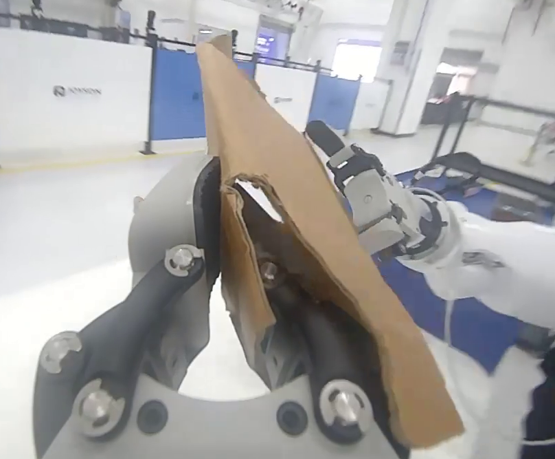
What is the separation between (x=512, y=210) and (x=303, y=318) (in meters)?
0.745

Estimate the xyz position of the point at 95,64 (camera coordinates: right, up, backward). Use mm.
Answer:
(-1586, 1445, -2535)

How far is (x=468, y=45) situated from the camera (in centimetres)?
646.0

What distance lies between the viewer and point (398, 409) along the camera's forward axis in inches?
2.81

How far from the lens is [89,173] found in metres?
2.638

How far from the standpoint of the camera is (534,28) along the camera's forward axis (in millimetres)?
6000

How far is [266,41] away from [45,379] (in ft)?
24.602

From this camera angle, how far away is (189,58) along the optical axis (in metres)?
3.145

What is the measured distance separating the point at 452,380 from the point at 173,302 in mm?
599

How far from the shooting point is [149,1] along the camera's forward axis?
5.221m

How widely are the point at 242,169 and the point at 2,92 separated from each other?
317.1cm

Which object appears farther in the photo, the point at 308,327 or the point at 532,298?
the point at 532,298

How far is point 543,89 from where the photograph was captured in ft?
19.936

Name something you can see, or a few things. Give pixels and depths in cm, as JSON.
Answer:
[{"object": "brown cardboard carton", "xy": [279, 184], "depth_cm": 9.2}]

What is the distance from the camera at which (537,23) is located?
5949 mm

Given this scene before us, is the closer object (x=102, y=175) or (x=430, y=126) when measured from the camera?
(x=102, y=175)

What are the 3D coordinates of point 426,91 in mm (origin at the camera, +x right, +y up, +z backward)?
(2719, 2494, -6121)
